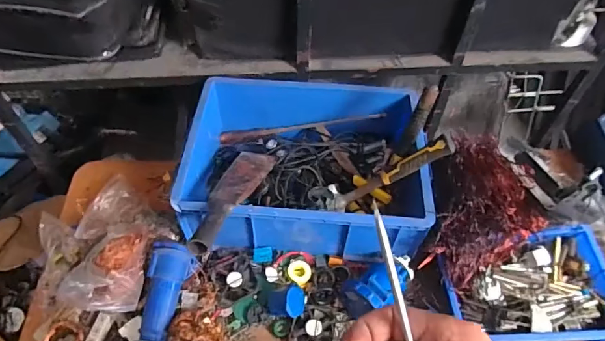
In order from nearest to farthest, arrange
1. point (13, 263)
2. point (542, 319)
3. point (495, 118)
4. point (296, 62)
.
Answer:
point (542, 319) < point (296, 62) < point (13, 263) < point (495, 118)

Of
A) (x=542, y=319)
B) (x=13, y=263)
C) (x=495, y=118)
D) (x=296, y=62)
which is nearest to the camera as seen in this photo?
(x=542, y=319)

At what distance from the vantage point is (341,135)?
1044mm

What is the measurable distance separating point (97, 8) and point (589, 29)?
1.131 m

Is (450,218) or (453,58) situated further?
(453,58)

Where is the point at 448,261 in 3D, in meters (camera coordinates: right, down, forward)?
(0.276, 0.173, 0.811)

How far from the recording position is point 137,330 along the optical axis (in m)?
0.771

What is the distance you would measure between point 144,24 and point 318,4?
39.7cm

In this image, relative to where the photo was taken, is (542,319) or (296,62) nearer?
(542,319)

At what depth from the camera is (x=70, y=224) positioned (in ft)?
3.152

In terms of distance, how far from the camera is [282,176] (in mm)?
955

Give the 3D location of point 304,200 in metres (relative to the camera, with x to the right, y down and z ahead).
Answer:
(0.005, 0.063, 0.921)

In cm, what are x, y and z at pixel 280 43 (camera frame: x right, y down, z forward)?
(-4.9, -28.3, 95.7)

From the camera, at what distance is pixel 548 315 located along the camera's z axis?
2.566 ft

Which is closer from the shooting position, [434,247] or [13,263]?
[434,247]

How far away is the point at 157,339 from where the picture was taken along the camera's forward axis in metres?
0.757

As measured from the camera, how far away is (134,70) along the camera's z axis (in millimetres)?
1062

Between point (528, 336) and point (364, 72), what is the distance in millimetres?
663

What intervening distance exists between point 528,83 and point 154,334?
1.405m

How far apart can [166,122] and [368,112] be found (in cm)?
83.8

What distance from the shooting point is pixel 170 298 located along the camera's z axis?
79.9cm

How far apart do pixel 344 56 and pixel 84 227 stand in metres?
0.700

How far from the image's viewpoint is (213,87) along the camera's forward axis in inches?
38.35
